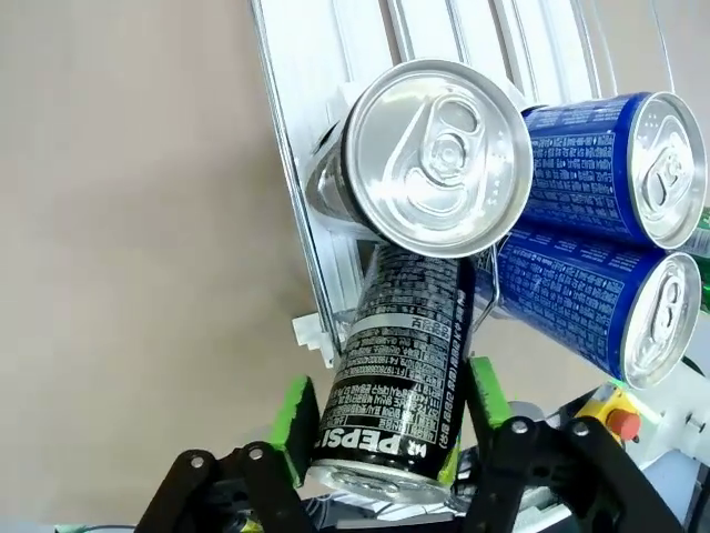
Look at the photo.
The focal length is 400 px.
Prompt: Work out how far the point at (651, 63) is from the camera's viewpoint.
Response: The camera is 0.244 m from the point at (651, 63).

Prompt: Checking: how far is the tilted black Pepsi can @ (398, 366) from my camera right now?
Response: Estimated at 0.124 m.

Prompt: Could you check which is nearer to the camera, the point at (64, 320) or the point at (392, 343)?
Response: the point at (392, 343)

